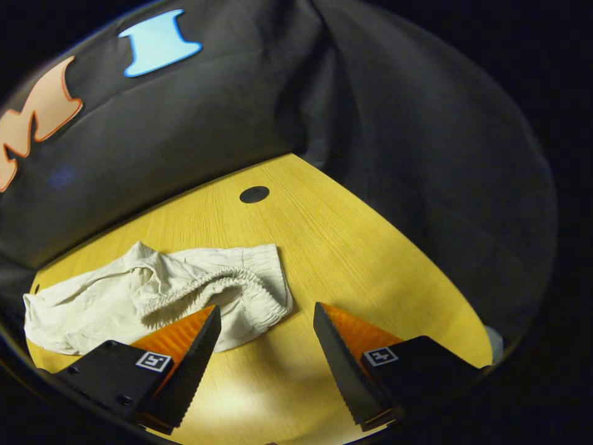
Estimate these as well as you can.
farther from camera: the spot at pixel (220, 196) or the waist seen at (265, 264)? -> That's the spot at pixel (220, 196).
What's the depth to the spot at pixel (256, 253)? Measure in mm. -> Its depth is about 236mm.
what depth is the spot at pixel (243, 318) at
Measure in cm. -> About 16.1cm from the camera.
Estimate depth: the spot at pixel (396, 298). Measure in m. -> Depth: 0.180m.
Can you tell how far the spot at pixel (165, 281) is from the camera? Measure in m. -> Looks like 0.188m.
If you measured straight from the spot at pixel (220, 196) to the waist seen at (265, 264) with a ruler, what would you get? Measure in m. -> Just about 0.220m.
